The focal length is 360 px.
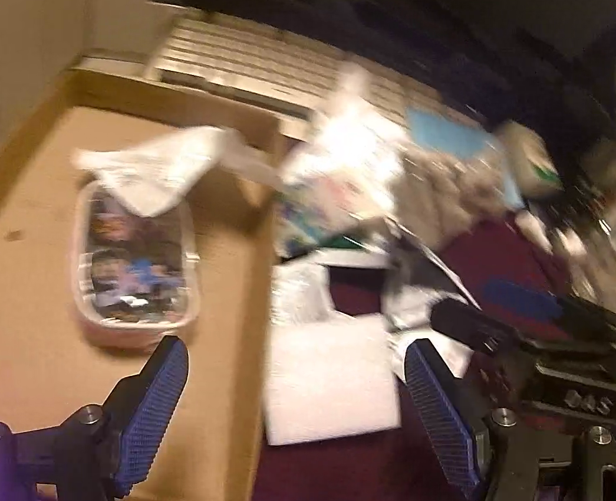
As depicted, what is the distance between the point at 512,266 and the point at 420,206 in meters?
0.17

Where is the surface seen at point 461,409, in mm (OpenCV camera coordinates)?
(38, 38, 76)

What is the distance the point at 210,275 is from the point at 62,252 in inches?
4.15

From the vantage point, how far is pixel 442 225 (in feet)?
1.01

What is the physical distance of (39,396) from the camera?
152 millimetres

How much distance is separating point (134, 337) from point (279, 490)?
12.2 cm

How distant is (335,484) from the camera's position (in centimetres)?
19.0

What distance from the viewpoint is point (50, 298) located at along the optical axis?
184 mm

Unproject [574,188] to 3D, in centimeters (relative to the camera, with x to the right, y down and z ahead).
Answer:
(42.3, -9.9, 45.6)

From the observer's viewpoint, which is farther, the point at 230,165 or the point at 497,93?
the point at 497,93

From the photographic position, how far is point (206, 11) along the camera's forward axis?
0.34m

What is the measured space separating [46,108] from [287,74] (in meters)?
0.24

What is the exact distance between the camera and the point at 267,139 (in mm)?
299

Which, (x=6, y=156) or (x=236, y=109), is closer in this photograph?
(x=6, y=156)

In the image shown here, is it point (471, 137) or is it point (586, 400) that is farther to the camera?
point (471, 137)

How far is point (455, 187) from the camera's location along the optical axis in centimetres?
30.3

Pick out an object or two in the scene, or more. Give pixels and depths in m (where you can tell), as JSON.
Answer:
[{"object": "shallow brown cardboard tray", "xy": [23, 281], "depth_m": 0.180}, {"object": "flat white foam sheet", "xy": [328, 389], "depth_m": 0.204}, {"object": "crumpled white plastic bag", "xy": [157, 170]}]

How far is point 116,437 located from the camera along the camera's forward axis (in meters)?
0.06
